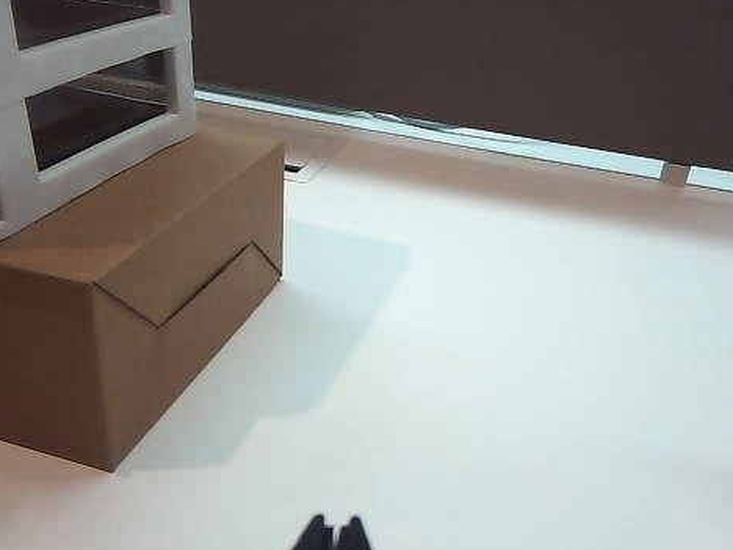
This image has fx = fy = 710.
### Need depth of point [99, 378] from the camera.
281 mm.

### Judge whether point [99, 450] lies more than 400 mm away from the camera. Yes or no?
No.

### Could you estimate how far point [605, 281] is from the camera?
480 mm.

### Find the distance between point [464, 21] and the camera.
613 mm.

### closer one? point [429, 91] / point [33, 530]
Point [33, 530].

